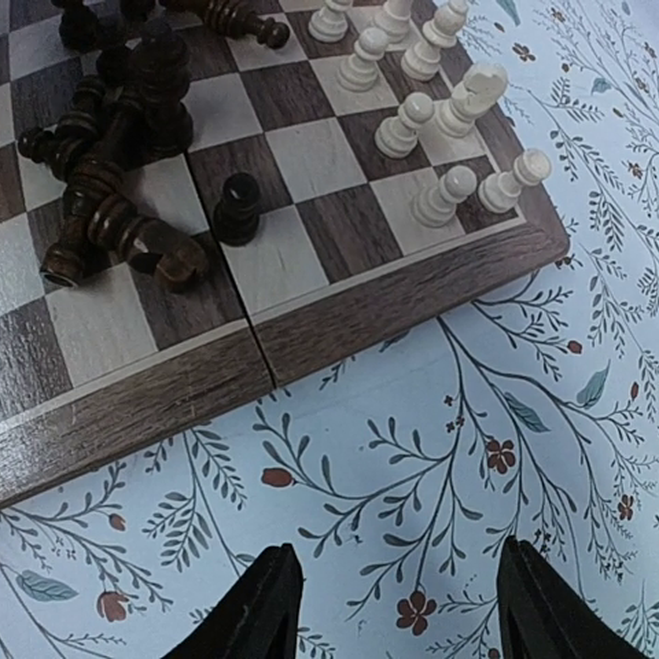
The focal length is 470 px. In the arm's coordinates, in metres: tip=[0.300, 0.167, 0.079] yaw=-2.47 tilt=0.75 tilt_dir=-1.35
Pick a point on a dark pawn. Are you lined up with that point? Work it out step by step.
Dark pawn: at (234, 223)
Spot straight below the gripper: (322, 512)
Error right in the picture ≈ -0.036 m
Error up in the picture ≈ 0.090 m
Picture right, in the arm's axes = (cos(yaw), sin(yaw)) = (cos(-2.47), sin(-2.47)) = (-0.783, -0.622)
Picture up, in the arm's axes = (-sin(yaw), cos(yaw)) = (0.622, -0.783)
Move = error right · picture right + error up · picture up = -0.036 · (-0.783, -0.622) + 0.090 · (0.622, -0.783) = (0.084, -0.048) m
Target = tip + move = (0.300, 0.167) + (0.084, -0.048) = (0.384, 0.119) m
Distance to move = √(0.084² + (-0.048)²) = 0.097 m
Lined up (within 0.02 m)? 0.097 ≥ 0.02, so no
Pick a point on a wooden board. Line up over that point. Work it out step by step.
Wooden board: at (341, 273)
Spot straight below the gripper: (322, 512)
Error right in the picture ≈ 0.001 m
Error up in the picture ≈ 0.081 m
Picture right, in the arm's axes = (cos(yaw), sin(yaw)) = (cos(-2.47), sin(-2.47)) = (-0.783, -0.622)
Picture up, in the arm's axes = (-sin(yaw), cos(yaw)) = (0.622, -0.783)
Move = error right · picture right + error up · picture up = 0.001 · (-0.783, -0.622) + 0.081 · (0.622, -0.783) = (0.050, -0.064) m
Target = tip + move = (0.300, 0.167) + (0.050, -0.064) = (0.350, 0.103) m
Distance to move = √(0.050² + (-0.064)²) = 0.081 m
Lined up already (within 0.02 m)? 0.081 ≥ 0.02, so no
